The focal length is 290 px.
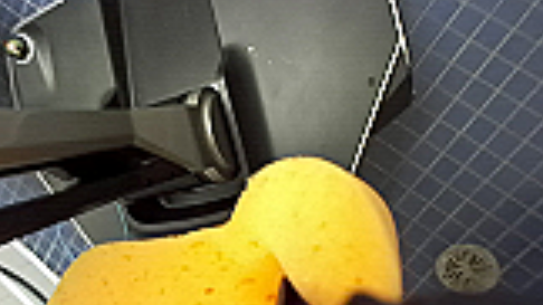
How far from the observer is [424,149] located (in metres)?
0.668

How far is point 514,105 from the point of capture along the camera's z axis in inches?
24.14

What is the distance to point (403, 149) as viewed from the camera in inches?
26.65

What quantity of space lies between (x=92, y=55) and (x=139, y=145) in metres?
0.322

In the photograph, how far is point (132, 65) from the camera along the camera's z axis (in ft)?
1.611

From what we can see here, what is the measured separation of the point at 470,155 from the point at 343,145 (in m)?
0.442

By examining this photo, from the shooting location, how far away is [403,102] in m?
0.433

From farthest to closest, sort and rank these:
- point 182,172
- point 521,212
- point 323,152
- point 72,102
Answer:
point 521,212 → point 72,102 → point 323,152 → point 182,172

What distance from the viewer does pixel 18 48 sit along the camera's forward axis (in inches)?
19.66

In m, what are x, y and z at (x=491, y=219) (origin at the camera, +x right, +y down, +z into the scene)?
(0.497, 0.152, 0.664)

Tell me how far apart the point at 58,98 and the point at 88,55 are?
0.098 m

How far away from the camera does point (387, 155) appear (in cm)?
68.8

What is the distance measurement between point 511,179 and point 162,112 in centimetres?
72.8

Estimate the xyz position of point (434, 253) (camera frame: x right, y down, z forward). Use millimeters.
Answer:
(392, 243, 706)

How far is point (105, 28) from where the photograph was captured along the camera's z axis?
47.5cm

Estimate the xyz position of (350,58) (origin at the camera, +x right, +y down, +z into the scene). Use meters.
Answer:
(0.100, -0.119, 0.374)

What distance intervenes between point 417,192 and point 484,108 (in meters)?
0.226

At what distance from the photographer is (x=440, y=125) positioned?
25.63 inches

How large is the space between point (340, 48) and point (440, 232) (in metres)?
0.551

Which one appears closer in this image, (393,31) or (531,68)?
(393,31)

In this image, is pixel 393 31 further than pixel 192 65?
No

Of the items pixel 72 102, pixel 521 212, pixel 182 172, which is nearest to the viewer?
pixel 182 172

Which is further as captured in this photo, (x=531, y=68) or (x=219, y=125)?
(x=531, y=68)
